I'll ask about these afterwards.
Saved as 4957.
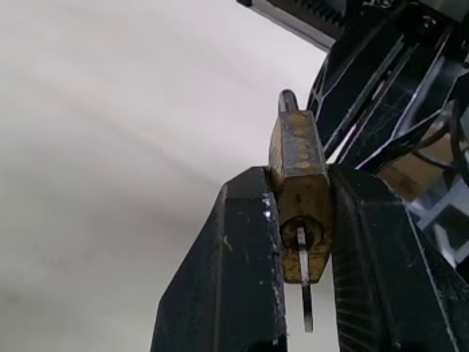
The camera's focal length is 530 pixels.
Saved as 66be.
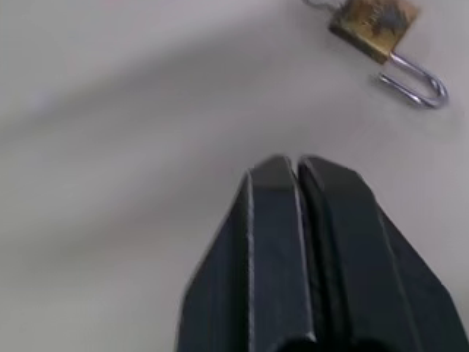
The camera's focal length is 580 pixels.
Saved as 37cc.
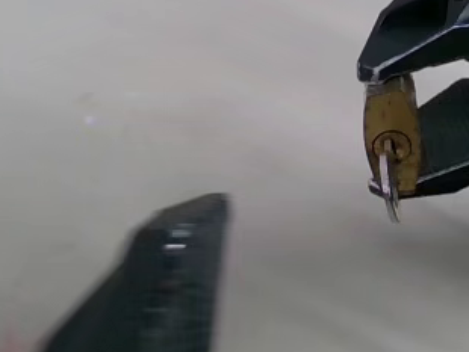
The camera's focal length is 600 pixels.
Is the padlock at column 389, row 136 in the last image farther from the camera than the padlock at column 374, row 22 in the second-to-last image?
no
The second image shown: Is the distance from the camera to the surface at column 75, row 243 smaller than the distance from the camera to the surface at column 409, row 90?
yes
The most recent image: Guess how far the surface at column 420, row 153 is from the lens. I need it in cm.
around 11.5 centimeters
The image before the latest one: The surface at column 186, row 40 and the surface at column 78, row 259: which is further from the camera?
the surface at column 186, row 40
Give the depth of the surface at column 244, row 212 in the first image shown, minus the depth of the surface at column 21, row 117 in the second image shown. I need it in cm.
-9.3 centimeters
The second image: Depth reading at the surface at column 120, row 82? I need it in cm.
around 17.9 centimeters
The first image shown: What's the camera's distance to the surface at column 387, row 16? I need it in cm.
around 14.4 centimeters
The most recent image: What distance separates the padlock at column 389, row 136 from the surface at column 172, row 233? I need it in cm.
around 5.1 centimeters
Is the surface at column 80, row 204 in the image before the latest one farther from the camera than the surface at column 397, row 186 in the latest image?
yes
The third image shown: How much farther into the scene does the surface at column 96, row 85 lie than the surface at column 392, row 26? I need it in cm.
around 18.5 centimeters
